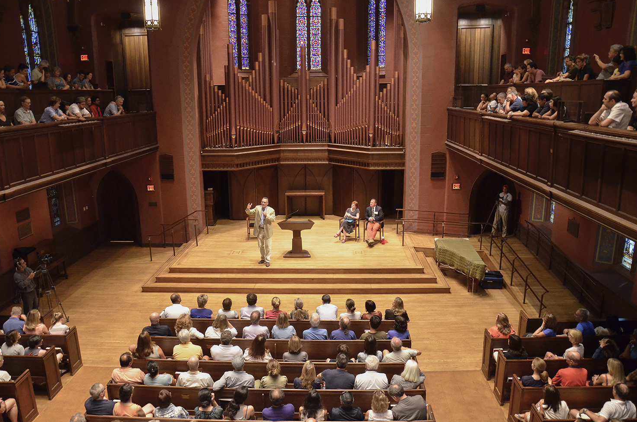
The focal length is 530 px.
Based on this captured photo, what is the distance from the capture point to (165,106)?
49.5ft

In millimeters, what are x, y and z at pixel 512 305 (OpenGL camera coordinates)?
(4182, -2037, -11495)

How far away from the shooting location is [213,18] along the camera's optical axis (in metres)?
17.1

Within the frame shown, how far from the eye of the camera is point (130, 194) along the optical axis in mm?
16142

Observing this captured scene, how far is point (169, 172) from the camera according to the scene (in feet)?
50.7

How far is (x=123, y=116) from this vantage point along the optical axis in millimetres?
13035

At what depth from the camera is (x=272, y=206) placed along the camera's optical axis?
17.7 metres

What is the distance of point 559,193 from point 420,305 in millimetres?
4354

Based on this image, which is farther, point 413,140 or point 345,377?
point 413,140

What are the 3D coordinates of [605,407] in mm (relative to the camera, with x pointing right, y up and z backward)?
(3324, -2280, -6160)

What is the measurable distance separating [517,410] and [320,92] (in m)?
11.4

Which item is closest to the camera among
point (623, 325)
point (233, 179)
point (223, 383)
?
point (223, 383)

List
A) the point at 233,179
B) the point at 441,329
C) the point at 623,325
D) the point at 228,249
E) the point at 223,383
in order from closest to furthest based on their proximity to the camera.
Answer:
the point at 223,383 → the point at 623,325 → the point at 441,329 → the point at 228,249 → the point at 233,179

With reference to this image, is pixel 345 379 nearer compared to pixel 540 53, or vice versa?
pixel 345 379

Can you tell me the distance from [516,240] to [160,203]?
1051 cm

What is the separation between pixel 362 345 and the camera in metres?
7.97

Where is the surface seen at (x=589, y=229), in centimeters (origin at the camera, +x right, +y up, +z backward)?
(582, -39, -1143)

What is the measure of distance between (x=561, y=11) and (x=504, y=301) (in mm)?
7924

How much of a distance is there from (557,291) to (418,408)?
7270 mm

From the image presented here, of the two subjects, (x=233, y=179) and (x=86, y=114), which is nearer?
(x=86, y=114)

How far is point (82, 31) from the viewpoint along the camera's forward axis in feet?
49.8

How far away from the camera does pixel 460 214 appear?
50.5 ft

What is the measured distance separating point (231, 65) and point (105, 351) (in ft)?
29.3
